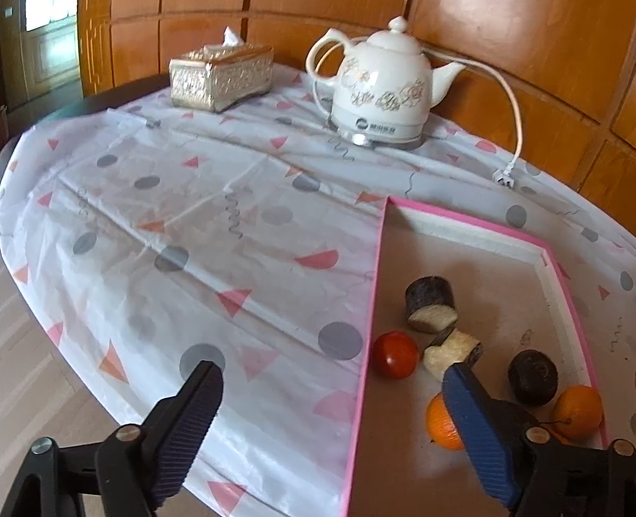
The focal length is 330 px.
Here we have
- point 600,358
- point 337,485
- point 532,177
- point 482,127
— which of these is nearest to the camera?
point 337,485

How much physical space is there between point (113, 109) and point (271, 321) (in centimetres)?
57.6

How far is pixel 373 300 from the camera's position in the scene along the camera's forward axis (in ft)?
0.683

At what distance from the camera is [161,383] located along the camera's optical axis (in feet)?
0.613

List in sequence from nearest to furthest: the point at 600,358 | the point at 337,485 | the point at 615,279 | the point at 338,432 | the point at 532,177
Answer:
the point at 337,485 < the point at 338,432 < the point at 600,358 < the point at 615,279 < the point at 532,177

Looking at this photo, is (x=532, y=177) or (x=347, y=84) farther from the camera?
(x=532, y=177)

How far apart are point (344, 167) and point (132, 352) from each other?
29.8cm

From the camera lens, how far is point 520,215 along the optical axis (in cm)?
35.8

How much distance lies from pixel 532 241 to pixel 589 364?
14.7cm

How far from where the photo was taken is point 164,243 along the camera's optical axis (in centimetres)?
26.5

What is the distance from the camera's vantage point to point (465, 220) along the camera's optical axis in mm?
301

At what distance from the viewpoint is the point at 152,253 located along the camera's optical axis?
0.255 metres

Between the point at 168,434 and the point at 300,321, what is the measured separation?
0.159 m

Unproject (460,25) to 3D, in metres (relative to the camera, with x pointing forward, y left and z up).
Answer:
(0.411, -0.227, 0.387)

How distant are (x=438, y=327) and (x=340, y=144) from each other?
0.293 meters

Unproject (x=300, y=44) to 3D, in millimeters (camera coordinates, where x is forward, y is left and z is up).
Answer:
(590, 42, 447)

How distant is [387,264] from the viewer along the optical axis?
0.274 meters

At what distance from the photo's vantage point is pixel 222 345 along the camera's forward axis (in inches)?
8.07

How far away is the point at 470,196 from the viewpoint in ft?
1.204

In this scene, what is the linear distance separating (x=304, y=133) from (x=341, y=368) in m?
0.344

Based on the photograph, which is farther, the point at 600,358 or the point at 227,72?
the point at 227,72

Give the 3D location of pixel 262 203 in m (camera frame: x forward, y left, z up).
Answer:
(0.323, 0.055, 0.054)

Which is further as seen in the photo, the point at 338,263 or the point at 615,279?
the point at 615,279
